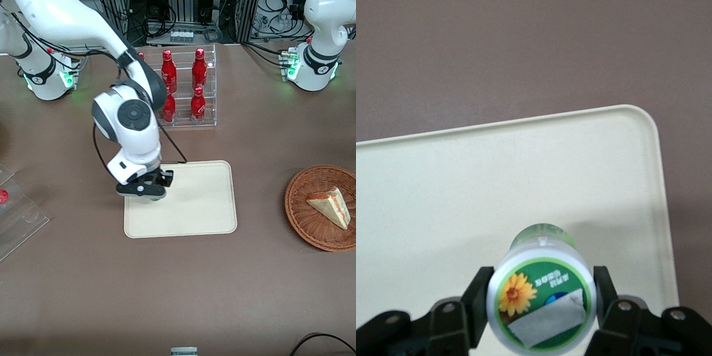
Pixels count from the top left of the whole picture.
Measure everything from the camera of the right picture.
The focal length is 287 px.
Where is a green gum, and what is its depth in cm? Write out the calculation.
Location: (542, 296)
Edges: (497, 266), (592, 322)
Size in pixels = √((592 − 497)² + (322 − 266)²) = 110 px
Actual size ≈ 5.2 cm
Distance from the camera = focal length × actual size ÷ size in pixels = 287 × 5.2 ÷ 110 = 13.6 cm
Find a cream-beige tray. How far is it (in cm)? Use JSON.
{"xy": [433, 193], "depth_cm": 31.1}
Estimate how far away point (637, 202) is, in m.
0.31
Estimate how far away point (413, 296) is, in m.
0.32
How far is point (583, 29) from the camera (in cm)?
30.7
